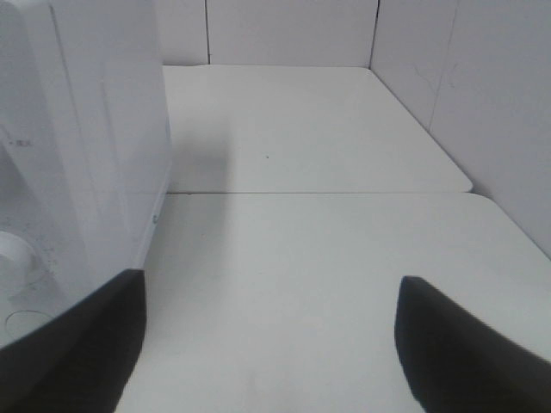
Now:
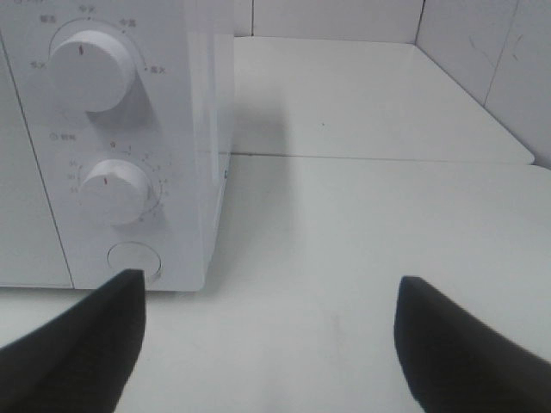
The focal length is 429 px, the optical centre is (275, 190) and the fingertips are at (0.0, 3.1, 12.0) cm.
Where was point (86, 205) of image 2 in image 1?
out of view
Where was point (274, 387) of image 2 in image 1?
out of view
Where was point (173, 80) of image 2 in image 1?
[42, 152]
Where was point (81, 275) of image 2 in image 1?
out of view
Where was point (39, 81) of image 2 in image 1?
out of view
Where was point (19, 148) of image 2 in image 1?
out of view
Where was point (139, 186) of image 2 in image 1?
[18, 258]
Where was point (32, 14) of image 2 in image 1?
out of view
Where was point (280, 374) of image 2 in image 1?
out of view
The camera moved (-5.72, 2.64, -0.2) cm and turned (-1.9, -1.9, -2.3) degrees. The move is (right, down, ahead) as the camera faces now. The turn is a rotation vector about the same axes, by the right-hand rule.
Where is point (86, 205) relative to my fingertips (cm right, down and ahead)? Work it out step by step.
In image 1: out of view, so can't triangulate
Estimated depth: about 25.2 cm
Right of the camera = (x - centre x) * depth / focal length = (86 - 275) * 25.2 / 429 = -11.1 cm
Down from the camera = (y - centre y) * depth / focal length = (205 - 190) * 25.2 / 429 = 0.9 cm
Offset = (right, down, depth) - fingertips = (-11.1, 0.9, 25.2) - (0.0, 3.1, 12.0) = (-11.1, -2.2, 13.2) cm
Is that point where the fingertips would close? no
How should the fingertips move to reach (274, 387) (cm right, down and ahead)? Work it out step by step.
In image 1: out of view, so can't triangulate
Estimated depth: about 27.0 cm
Right of the camera = (x - centre x) * depth / focal length = (274 - 275) * 27.0 / 429 = -0.1 cm
Down from the camera = (y - centre y) * depth / focal length = (387 - 190) * 27.0 / 429 = 12.4 cm
Offset = (right, down, depth) - fingertips = (-0.1, 12.4, 27.0) - (0.0, 3.1, 12.0) = (-0.1, 9.3, 15.0) cm
Is that point where the fingertips would close? no
